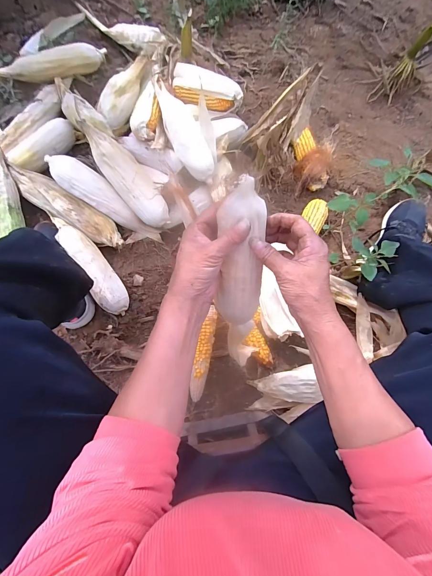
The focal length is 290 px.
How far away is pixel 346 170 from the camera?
0.769 metres

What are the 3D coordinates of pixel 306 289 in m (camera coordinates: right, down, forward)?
(0.096, 0.002, 0.304)

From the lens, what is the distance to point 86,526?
201mm

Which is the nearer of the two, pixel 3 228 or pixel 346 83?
pixel 3 228

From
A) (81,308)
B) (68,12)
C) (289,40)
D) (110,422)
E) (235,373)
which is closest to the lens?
(110,422)

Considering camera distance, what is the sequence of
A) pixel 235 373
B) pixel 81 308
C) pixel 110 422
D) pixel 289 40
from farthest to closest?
pixel 289 40, pixel 235 373, pixel 81 308, pixel 110 422

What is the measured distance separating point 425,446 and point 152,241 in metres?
0.618

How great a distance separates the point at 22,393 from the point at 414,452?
1.258 ft

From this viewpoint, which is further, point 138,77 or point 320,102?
point 320,102

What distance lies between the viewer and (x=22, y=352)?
10.91 inches

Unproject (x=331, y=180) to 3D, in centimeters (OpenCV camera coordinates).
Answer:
(31.3, -29.0, 77.2)

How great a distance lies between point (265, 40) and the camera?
33.64 inches

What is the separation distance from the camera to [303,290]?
1.000 feet

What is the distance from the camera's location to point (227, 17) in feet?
2.756

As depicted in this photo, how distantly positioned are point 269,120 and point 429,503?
709 millimetres

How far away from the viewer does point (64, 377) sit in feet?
1.000

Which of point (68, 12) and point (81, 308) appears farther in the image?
point (68, 12)

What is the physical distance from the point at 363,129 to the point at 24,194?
90.3 cm

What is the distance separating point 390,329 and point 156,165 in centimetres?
63.9

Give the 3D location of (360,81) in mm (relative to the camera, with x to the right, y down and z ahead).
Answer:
(431, -617, 850)

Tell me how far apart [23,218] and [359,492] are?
770mm

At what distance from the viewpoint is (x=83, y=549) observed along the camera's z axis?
0.186m

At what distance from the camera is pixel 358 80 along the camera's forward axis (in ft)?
2.792
